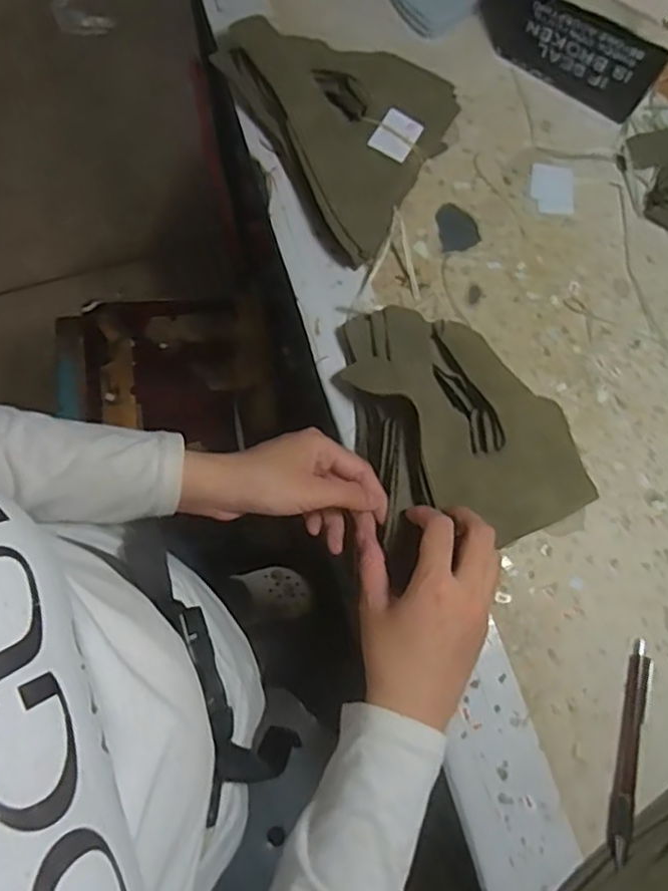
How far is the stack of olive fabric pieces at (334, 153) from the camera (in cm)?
53.5
